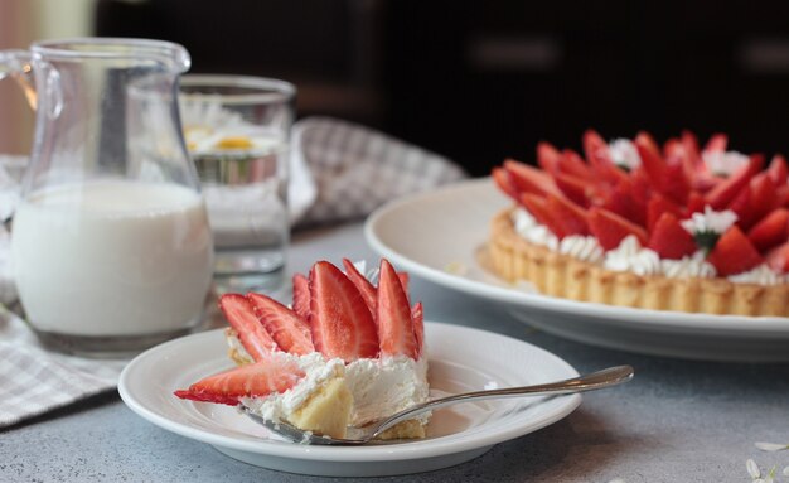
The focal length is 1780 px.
Of the white ceramic plate rim near 342,450 and the drinking glass near 241,173, the shallower in depth is the white ceramic plate rim.
Judging by eye, the slice of strawberry tart near 327,353 is 0.63 m from the camera.
Out of the drinking glass near 241,173 and the white ceramic plate rim near 342,450, the one that is bigger in person is the white ceramic plate rim.
Measured in 3D, the distance from the red strawberry near 245,382 to the white ceramic plate rim near 342,450 is 0.05 m.
A ruler laid along the metal fork would read about 0.14 m.
The estimated length of the red strawberry near 245,382 is 0.05 m.
From the lens, the metal fork is about 0.63 m away.
